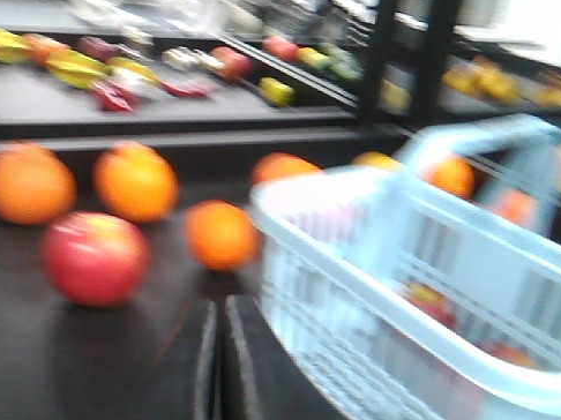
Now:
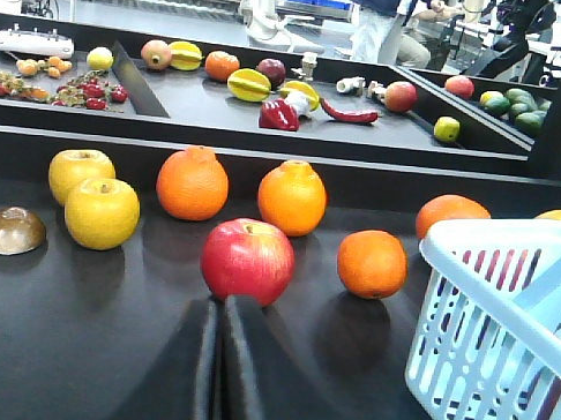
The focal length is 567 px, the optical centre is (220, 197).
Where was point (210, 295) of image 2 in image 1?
[62, 302]
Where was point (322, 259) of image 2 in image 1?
[176, 240]
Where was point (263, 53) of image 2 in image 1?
[94, 37]
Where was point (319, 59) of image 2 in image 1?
[154, 39]
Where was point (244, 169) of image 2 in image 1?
[85, 160]
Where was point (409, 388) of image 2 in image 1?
hidden
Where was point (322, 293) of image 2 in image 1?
[179, 275]
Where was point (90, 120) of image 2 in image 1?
out of view
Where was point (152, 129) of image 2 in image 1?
out of view
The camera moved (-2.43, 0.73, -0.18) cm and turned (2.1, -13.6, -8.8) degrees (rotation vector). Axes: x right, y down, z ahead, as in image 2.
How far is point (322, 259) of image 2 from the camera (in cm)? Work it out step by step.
Same point in image 1: (176, 240)
Lens distortion: small
With the camera's turn undone = (176, 240) rotated by (-2.1, 13.6, 8.8) degrees = (303, 265)
Parallax in x = 303 - 322 = -19 px
Pixels from centre = 303 - 220 = 83 px
Depth = (focal length · move right - pixels from centre · move ahead) / parallax = (567 · (-2.43) - 83 · (-0.18)) / (-19) = (-1377.81 - (-14.94)) / (-19) = -1362.87 / (-19) = 71.7 cm
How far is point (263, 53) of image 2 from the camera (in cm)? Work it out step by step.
Same point in image 1: (94, 37)
Lens distortion: small
With the camera's turn undone = (94, 37) rotated by (-2.1, 13.6, 8.8) degrees = (254, 55)
Parallax in x = 254 - 263 = -9 px, too small to triangulate
Depth ≈ 158.3 cm
